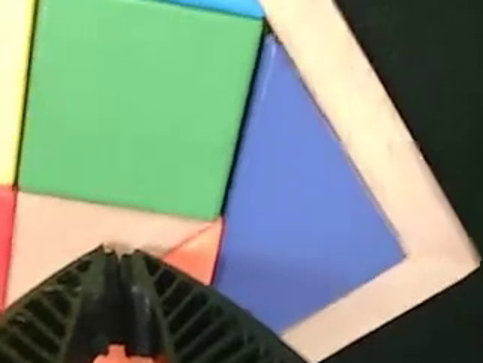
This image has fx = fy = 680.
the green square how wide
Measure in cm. 3.7 cm
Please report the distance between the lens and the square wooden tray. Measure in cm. 11.8 cm
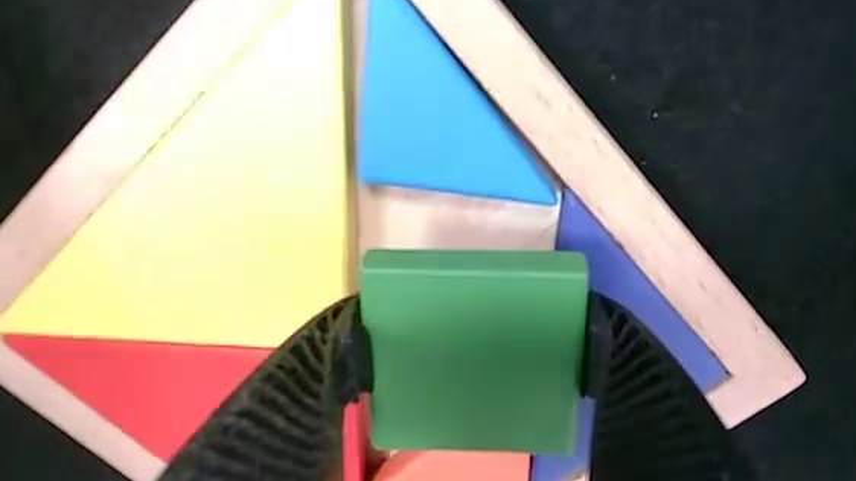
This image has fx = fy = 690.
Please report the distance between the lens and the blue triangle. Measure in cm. 11.4 cm
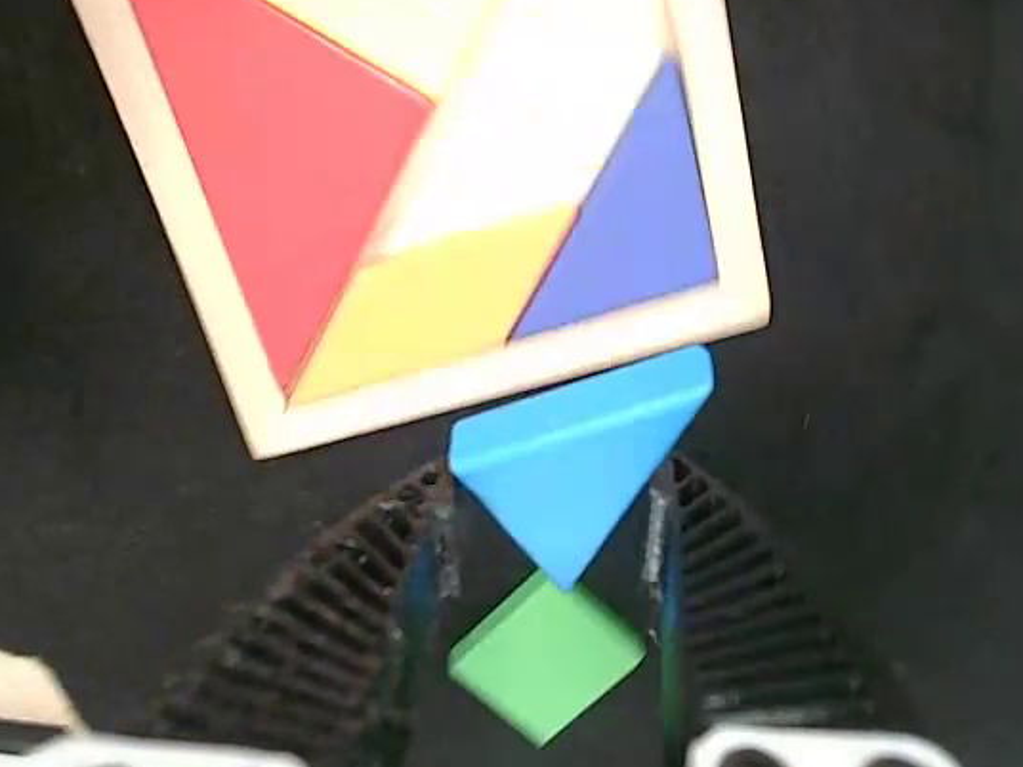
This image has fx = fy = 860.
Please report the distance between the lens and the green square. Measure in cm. 22.3 cm
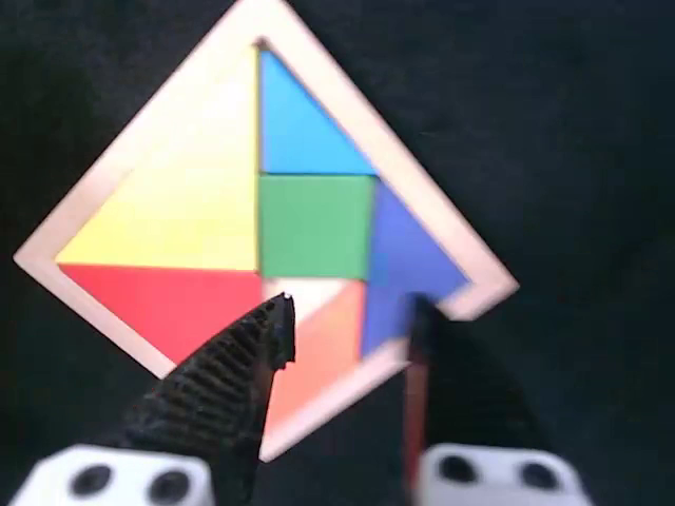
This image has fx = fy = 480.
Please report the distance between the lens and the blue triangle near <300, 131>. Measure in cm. 14.5 cm
